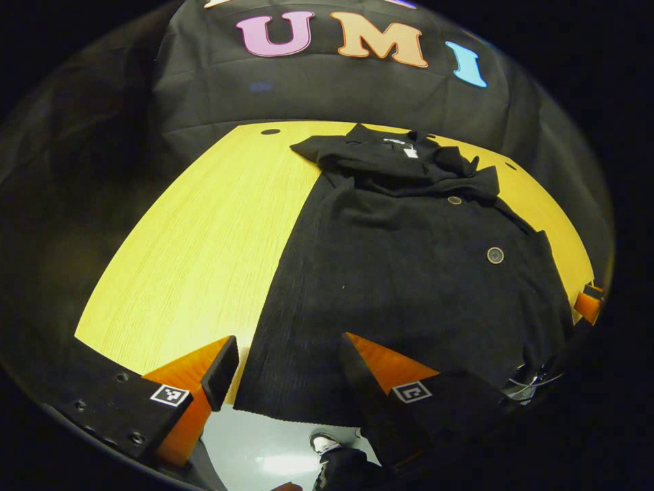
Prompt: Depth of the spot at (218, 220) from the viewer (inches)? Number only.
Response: 9.1

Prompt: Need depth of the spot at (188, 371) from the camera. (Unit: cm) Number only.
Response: 7.3

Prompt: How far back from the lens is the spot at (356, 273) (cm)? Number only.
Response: 18.8

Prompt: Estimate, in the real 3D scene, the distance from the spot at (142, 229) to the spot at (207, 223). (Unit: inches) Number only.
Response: 4.2

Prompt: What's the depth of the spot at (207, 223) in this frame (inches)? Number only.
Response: 9.0

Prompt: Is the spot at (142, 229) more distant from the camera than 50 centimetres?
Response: nope

